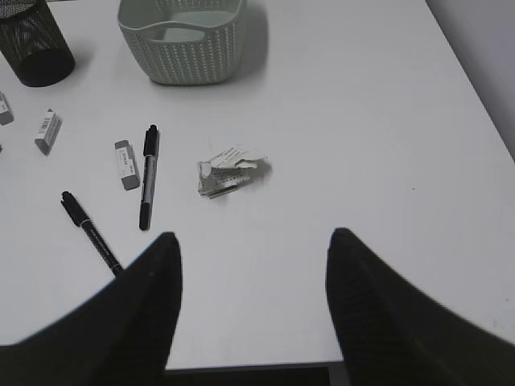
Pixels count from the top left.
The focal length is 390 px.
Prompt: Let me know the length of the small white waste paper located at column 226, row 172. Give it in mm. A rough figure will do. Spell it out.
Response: Seventy-two millimetres.

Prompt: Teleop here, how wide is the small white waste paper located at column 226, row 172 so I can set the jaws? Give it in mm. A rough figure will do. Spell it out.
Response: Forty-one millimetres.

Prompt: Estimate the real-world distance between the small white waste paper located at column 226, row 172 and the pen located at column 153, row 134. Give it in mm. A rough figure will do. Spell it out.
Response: One hundred nine millimetres.

